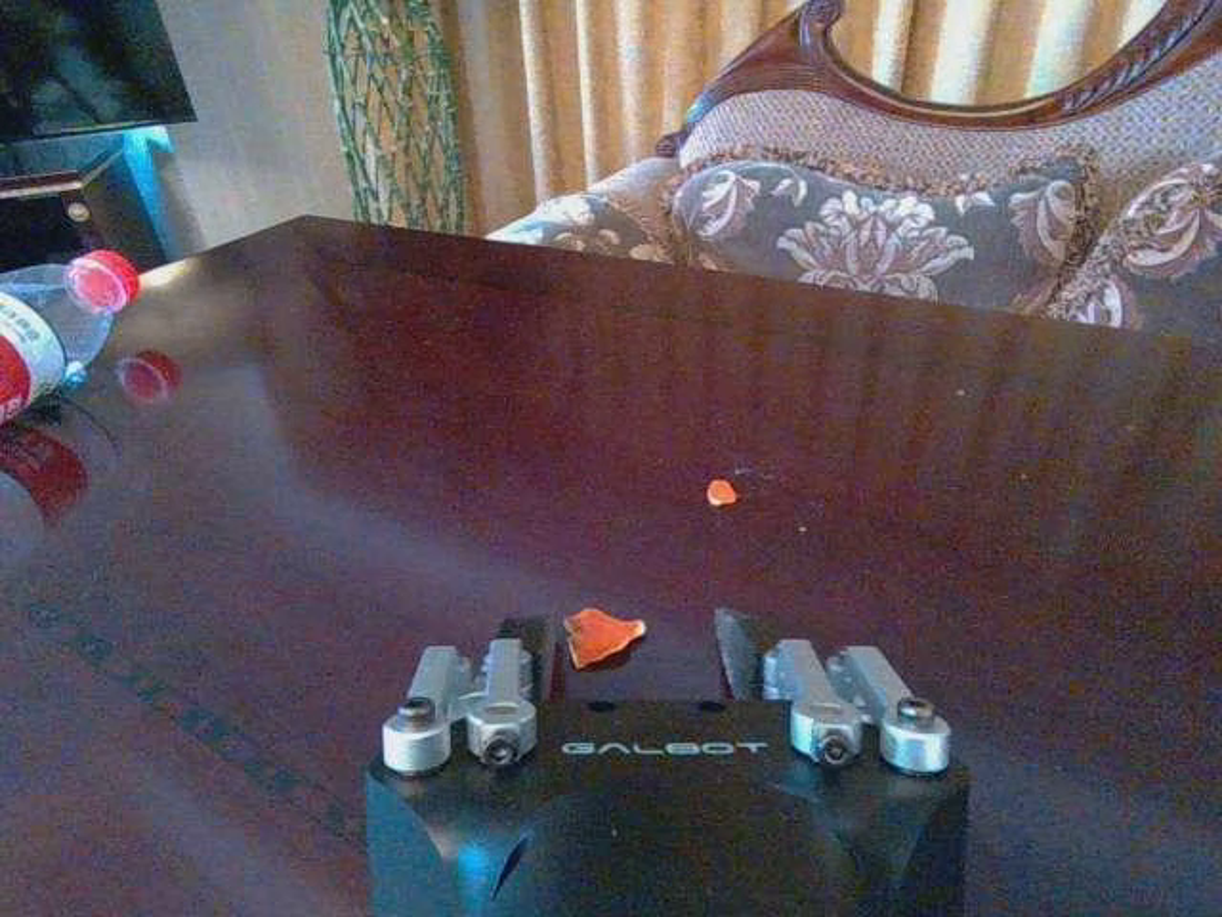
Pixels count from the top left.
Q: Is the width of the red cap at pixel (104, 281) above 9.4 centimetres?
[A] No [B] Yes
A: [A]
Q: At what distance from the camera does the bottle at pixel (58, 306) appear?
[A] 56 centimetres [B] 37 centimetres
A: [B]
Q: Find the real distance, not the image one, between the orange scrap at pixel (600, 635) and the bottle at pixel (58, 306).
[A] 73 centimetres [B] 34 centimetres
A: [B]
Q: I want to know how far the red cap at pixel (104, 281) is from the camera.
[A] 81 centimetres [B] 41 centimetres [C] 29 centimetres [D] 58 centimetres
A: [B]
